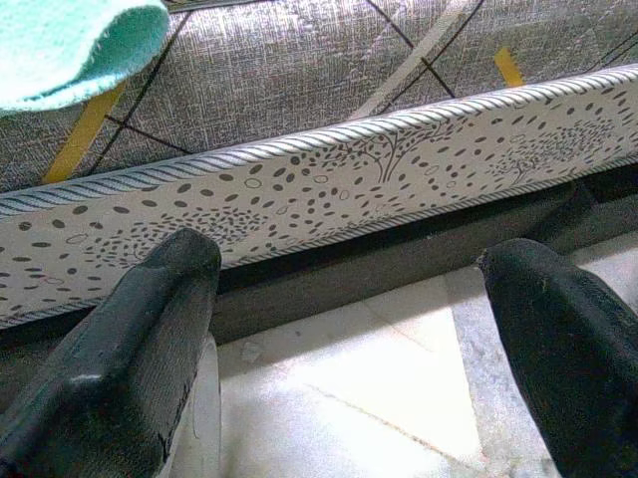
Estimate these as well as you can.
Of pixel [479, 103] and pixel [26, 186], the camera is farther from pixel [479, 103].
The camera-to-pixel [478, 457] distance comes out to 49.6 centimetres.
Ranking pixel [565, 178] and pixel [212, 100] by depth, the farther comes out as pixel [565, 178].
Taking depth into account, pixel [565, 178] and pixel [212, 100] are 36.2 centimetres apart.
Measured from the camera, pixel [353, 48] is 18.7 centimetres away.
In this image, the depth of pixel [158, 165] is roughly 19.0 centimetres.
